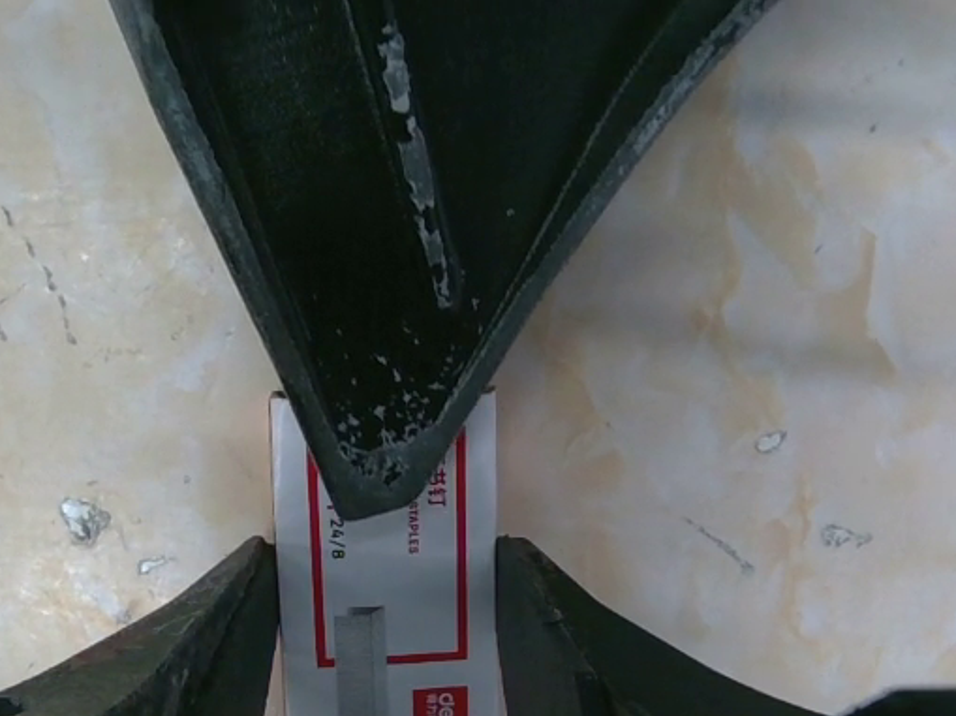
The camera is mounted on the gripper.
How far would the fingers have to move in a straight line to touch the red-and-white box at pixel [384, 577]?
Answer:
0.005 meters
